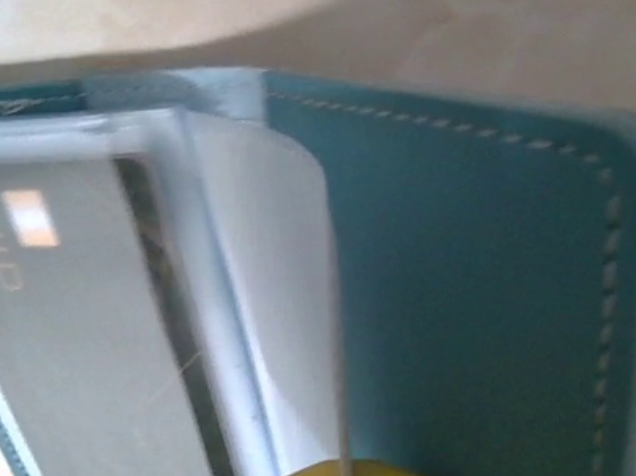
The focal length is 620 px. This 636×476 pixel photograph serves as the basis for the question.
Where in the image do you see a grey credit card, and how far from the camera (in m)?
(51,329), 0.128 m

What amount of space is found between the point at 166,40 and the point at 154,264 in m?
0.040

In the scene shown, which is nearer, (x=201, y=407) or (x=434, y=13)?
(x=434, y=13)

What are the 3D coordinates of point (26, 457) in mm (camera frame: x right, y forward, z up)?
(-70, 150, -53)

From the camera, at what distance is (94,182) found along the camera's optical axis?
11.1 centimetres

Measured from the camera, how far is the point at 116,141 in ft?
0.350

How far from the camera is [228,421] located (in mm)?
128

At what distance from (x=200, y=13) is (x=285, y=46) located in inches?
0.60

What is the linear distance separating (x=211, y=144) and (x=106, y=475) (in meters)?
0.086

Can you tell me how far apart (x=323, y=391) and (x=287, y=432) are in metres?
0.019

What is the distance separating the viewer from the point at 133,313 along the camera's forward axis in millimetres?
121

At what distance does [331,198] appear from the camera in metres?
0.095

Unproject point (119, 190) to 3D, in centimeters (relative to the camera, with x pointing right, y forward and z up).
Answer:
(-3.4, 11.0, 0.8)

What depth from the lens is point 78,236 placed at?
0.116 meters

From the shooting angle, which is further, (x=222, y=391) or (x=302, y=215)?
(x=222, y=391)

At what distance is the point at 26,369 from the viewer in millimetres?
135

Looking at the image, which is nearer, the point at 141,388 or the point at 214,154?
the point at 214,154

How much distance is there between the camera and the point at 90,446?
0.142 m
